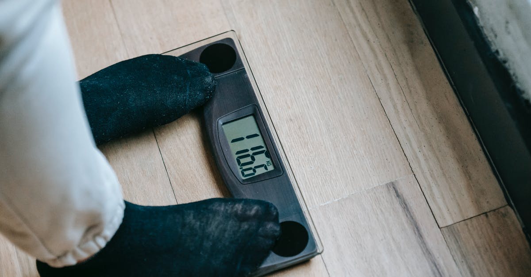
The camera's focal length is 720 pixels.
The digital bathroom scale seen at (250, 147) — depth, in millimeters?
861 millimeters
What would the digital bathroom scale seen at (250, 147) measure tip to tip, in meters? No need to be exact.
0.29 meters
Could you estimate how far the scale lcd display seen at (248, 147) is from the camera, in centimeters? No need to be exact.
86 centimeters
